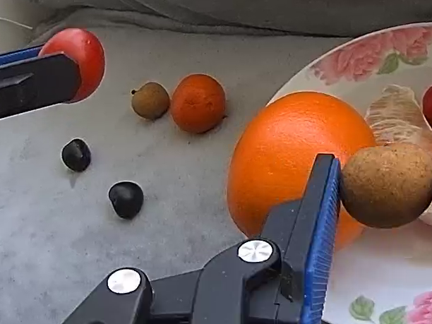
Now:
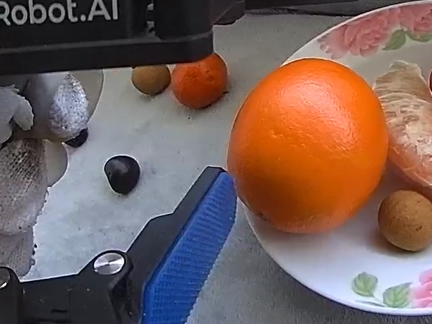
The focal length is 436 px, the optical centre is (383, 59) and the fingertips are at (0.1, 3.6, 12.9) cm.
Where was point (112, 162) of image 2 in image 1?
[115, 188]
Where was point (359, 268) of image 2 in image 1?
[357, 292]
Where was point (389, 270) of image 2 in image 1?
[385, 294]
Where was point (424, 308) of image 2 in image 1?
out of view
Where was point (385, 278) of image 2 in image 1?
[382, 302]
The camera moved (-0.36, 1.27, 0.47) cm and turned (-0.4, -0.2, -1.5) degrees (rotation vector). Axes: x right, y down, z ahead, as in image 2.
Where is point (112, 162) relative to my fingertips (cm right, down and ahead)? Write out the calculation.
Same point in image 1: (115, 188)
Lens distortion: too large to triangulate
Depth by eye ~ 22.8 cm
Right of the camera ~ -16.9 cm
Down from the camera ~ 6.5 cm
From the fingertips = (right, down, depth) - fingertips = (-16.9, 6.5, 22.8) - (0.1, 3.6, 12.9) = (-17.0, 2.9, 9.9) cm
If I closed now, would that point be between the fingertips? no
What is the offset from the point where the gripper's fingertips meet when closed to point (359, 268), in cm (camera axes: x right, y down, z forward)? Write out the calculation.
Same point in image 1: (357, 292)
Lens distortion: too large to triangulate
Depth by eye ~ 16.0 cm
Right of the camera ~ -1.0 cm
Down from the camera ~ 8.4 cm
From the fingertips = (right, down, depth) - fingertips = (-1.0, 8.4, 16.0) - (0.1, 3.6, 12.9) = (-1.1, 4.8, 3.1) cm
If I closed now, would that point be between the fingertips? no
